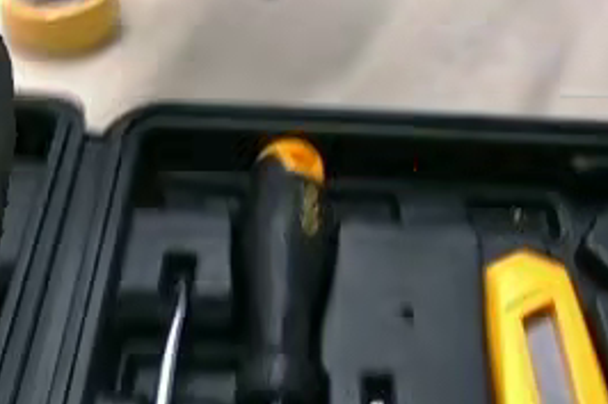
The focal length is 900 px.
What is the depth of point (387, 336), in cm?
23.9
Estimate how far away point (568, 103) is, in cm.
33.1
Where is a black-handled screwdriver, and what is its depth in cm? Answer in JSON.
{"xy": [284, 231], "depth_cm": 25.9}
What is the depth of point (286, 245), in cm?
25.7
